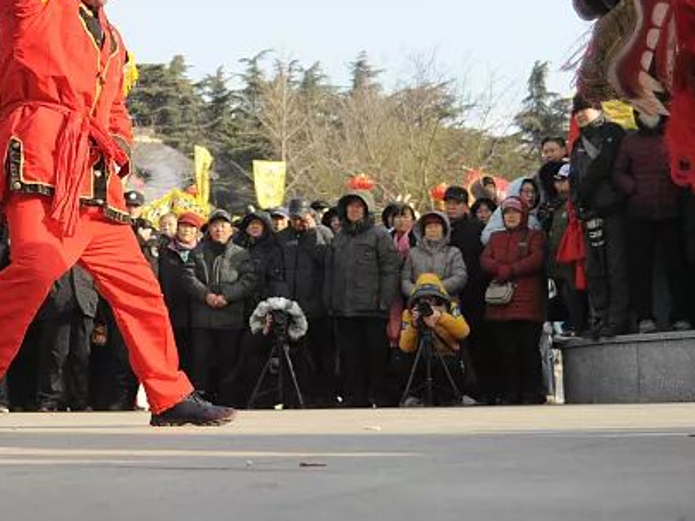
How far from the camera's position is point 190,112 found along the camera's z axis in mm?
73420

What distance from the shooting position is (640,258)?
12.0 metres

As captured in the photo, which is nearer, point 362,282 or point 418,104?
point 362,282

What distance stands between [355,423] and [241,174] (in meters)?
61.6

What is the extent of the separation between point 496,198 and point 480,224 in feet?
2.06

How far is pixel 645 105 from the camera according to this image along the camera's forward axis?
5101mm

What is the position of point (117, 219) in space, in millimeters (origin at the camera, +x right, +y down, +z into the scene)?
(-899, -161, 6090)

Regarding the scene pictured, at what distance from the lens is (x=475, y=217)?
13985 millimetres

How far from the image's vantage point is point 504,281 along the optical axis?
1259 centimetres

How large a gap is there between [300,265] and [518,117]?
43014 millimetres

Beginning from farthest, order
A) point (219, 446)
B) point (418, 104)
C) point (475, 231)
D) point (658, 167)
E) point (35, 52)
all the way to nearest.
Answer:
point (418, 104)
point (475, 231)
point (658, 167)
point (35, 52)
point (219, 446)

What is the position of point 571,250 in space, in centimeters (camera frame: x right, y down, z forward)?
(171, -9, 1233)

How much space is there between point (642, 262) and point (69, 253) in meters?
6.97

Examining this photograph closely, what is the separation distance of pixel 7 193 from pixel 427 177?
38413mm

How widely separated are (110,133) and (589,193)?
611 centimetres

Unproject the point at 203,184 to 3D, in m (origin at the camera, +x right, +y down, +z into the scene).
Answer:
(-3.69, -1.95, 40.22)

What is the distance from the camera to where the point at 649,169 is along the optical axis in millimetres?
11551

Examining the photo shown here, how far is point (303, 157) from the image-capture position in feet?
168

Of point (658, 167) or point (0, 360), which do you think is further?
point (658, 167)

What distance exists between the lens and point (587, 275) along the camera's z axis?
12203mm

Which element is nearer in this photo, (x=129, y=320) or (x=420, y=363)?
(x=129, y=320)

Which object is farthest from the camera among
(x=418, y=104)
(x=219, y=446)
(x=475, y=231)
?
(x=418, y=104)

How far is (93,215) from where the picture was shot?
5985 millimetres
